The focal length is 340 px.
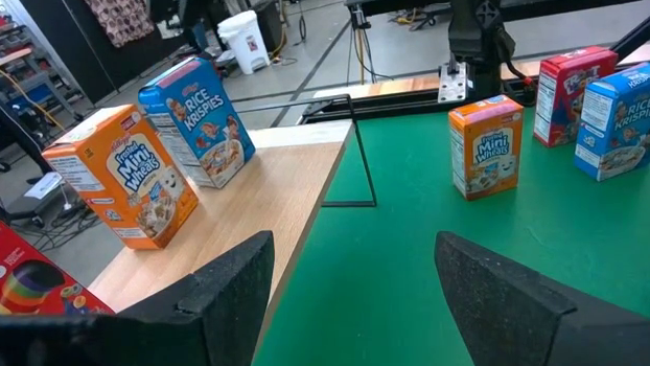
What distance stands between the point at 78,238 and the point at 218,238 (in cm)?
256.3

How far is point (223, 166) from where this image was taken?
1.301 ft

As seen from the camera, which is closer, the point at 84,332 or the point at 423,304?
the point at 84,332

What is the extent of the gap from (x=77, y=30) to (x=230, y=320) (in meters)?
5.99

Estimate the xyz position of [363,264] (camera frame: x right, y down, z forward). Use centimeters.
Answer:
(4.9, 10.3, 43.1)

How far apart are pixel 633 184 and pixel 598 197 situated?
45 millimetres

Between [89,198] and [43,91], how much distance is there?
5.20 meters

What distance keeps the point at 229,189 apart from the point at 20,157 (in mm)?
5029

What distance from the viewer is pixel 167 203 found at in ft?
1.10

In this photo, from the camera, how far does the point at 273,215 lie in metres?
0.32

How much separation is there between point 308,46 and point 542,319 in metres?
4.57

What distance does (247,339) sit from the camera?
0.08 metres

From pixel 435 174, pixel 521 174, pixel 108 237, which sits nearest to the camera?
pixel 521 174

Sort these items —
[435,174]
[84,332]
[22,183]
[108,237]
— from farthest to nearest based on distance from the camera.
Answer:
[22,183] → [108,237] → [435,174] → [84,332]

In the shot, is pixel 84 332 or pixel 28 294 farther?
pixel 28 294

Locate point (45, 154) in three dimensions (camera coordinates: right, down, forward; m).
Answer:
(-0.222, -0.023, 0.266)

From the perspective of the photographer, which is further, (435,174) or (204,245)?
(435,174)

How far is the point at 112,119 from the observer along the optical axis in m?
0.29

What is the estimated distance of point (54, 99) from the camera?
176.40 inches

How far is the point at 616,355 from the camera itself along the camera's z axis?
0.05 m

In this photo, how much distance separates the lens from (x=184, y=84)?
0.34 metres

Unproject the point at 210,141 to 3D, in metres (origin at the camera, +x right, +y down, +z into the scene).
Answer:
(-0.127, -0.046, 0.376)

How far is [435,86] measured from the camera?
719mm
